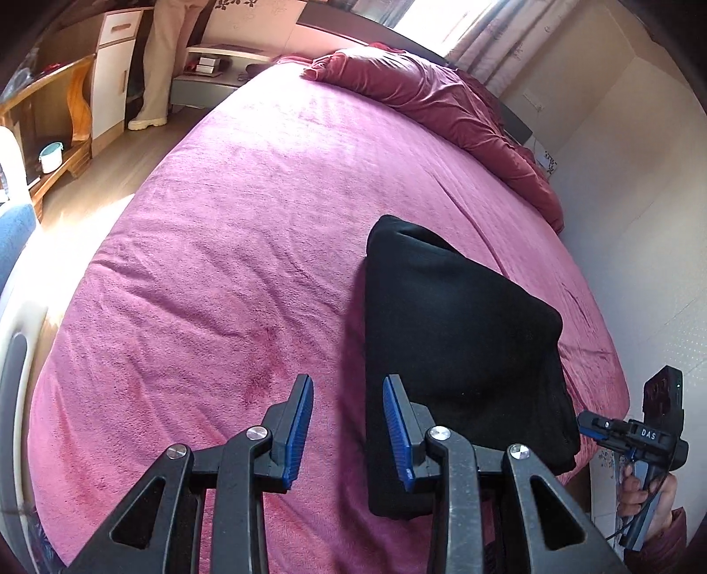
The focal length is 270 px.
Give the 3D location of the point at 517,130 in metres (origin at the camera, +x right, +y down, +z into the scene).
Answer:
(1.294, -1.355, 1.437)

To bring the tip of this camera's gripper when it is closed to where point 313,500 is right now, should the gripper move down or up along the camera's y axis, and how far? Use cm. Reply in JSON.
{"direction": "down", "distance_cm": 8.8}

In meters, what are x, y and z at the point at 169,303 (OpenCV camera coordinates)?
(-0.127, -0.003, 0.166)

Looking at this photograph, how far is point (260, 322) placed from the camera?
0.19 metres

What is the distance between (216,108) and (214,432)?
0.53 metres

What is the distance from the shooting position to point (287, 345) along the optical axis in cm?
19.4

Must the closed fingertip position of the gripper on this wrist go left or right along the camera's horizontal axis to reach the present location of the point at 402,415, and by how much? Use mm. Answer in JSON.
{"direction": "right", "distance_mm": 19}

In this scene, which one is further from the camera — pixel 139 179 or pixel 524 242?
pixel 139 179

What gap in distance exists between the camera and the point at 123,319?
0.14 metres

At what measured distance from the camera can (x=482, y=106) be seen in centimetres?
109.1

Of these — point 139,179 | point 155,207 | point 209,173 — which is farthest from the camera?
point 139,179

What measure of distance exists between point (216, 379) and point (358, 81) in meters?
1.04

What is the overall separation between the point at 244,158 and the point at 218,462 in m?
0.34

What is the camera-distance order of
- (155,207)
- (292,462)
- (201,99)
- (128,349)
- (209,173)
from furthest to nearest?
(201,99) → (209,173) → (155,207) → (128,349) → (292,462)

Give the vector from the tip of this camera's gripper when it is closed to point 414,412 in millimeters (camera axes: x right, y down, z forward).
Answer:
(24, 3, -40)

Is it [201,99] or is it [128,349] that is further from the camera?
[201,99]

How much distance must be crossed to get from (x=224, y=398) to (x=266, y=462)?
0.10 meters

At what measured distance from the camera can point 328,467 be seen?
6.21 inches

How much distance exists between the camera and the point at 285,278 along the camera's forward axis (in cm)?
22.0

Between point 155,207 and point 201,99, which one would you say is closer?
point 155,207

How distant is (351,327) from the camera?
0.22m

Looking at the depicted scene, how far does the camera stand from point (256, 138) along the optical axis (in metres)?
0.33

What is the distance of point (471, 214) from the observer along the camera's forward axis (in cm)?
49.4

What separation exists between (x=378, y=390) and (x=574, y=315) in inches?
29.13

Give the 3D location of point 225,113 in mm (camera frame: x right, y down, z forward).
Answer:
(-214, -341, 352)

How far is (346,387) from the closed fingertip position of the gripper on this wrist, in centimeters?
6.8

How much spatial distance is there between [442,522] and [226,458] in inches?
2.31
